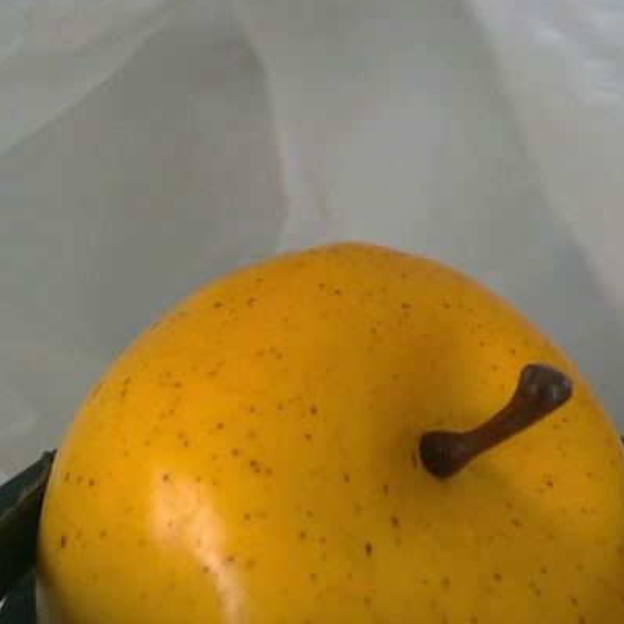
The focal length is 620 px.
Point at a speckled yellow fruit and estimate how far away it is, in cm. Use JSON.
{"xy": [342, 435], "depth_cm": 6.7}
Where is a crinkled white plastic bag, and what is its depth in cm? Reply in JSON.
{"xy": [531, 104], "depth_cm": 28.7}
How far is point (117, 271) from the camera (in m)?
0.297
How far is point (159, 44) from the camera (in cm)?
37.1
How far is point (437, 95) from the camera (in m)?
0.303
